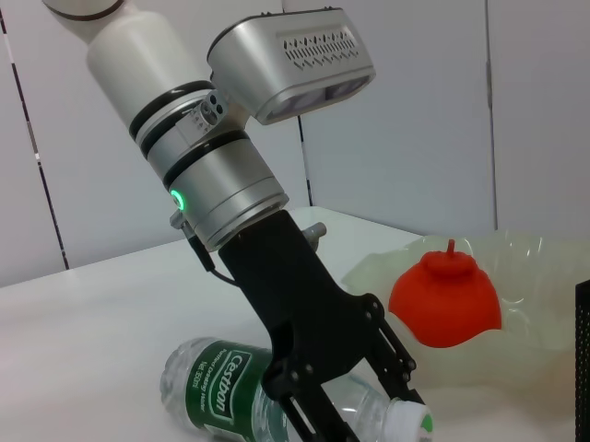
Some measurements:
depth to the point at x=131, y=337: 58 cm.
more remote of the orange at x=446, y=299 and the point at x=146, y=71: The orange at x=446, y=299.
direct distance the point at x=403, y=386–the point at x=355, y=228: 52 cm.
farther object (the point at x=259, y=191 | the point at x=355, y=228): The point at x=355, y=228.
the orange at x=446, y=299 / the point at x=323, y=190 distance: 53 cm.
